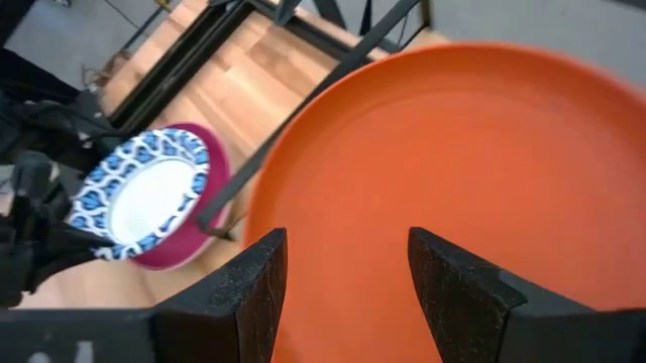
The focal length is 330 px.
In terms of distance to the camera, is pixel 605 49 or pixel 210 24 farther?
pixel 605 49

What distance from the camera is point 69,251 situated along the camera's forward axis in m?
0.337

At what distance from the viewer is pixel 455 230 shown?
0.170 meters

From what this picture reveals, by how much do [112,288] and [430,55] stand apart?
488mm

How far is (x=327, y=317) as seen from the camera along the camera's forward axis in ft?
0.570

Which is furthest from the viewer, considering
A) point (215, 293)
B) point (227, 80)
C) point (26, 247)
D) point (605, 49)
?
point (605, 49)

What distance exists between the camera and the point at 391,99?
7.63 inches

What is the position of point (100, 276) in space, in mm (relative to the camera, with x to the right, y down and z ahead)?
(-314, 132, 462)

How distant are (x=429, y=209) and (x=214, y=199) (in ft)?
0.412

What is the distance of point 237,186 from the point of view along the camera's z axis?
0.197 meters

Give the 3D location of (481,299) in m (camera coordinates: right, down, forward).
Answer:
(0.033, 0.024, 0.066)

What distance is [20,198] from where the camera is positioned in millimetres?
292

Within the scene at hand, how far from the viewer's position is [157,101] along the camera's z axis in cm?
52.2

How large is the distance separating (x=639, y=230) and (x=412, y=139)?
0.106 metres

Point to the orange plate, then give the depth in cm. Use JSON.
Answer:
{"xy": [455, 151], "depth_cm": 17.9}

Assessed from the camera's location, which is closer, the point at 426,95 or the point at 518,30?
the point at 426,95

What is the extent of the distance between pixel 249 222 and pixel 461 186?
0.380 ft

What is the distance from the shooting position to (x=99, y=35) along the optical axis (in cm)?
231.0
